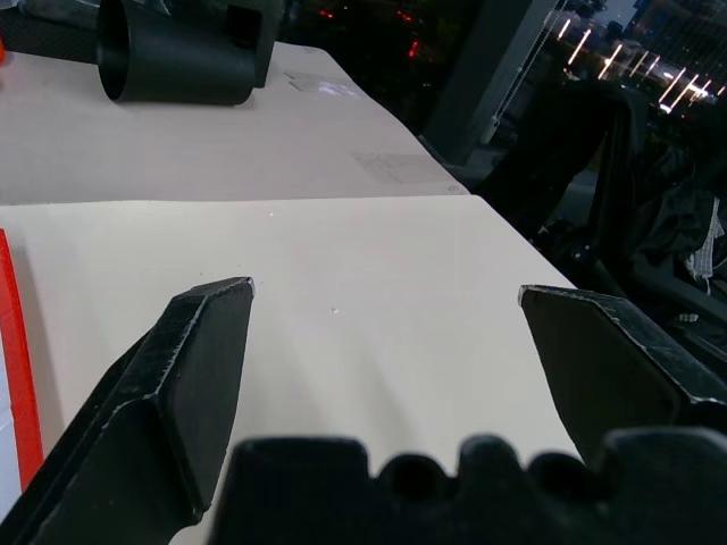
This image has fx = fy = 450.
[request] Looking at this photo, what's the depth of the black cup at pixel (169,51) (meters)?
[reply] Its depth is about 0.343 m.
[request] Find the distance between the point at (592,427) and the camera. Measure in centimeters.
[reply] 7.6 cm from the camera.
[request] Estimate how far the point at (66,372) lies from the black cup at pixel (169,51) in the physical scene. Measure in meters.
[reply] Somewhere around 0.271 m.
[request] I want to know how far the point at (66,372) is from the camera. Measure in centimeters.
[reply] About 17.1 cm.
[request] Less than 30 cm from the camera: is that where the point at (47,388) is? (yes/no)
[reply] Yes.
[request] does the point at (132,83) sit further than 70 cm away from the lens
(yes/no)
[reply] No.
